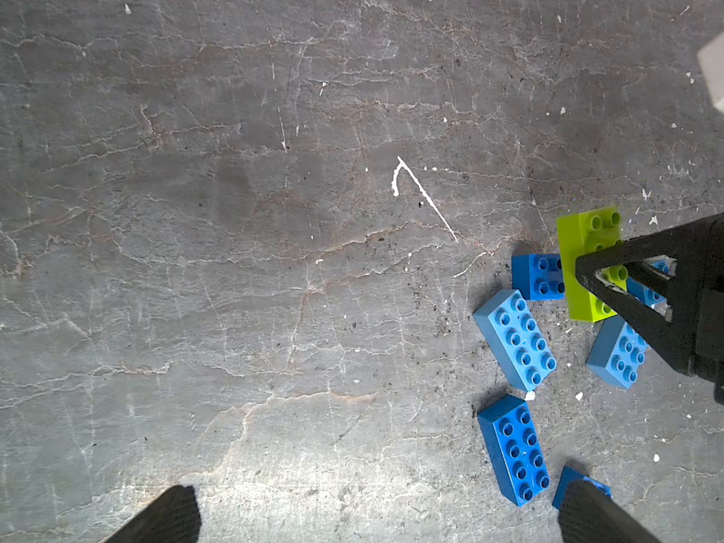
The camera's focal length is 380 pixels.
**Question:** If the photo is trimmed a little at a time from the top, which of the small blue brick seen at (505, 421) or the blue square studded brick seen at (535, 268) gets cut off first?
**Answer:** the blue square studded brick

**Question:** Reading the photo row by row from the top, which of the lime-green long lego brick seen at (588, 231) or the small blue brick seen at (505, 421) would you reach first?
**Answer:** the lime-green long lego brick

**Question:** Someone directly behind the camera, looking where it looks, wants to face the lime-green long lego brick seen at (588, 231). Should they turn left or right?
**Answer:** right

